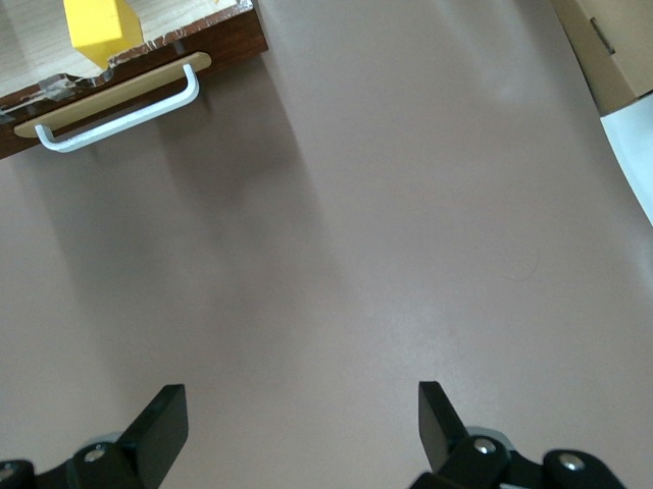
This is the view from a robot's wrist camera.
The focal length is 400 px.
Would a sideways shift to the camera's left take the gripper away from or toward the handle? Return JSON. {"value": "toward"}
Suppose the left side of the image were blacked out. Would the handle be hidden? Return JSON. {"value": "yes"}
